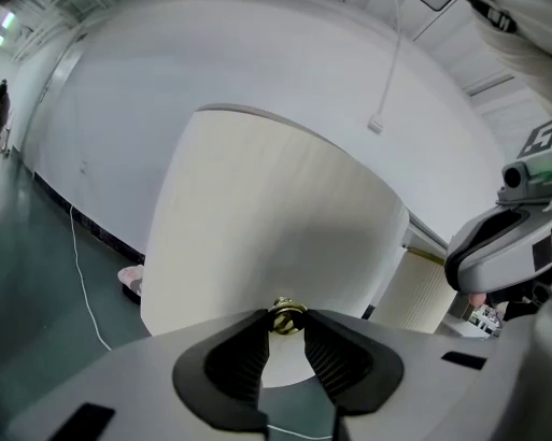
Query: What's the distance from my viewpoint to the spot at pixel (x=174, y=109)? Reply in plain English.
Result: 30.1 in from the camera.
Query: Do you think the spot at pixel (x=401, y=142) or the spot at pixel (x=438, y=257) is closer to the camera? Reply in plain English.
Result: I'd say the spot at pixel (x=438, y=257).
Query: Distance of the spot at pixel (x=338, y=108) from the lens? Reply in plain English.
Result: The camera is 30.8 in from the spot at pixel (x=338, y=108).
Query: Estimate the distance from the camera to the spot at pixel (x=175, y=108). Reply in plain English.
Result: That's 30.1 in.
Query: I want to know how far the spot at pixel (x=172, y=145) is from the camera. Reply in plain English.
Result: I'd say 30.8 in.
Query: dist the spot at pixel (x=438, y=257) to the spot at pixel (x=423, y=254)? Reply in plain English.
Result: About 2.5 in, straight-line.
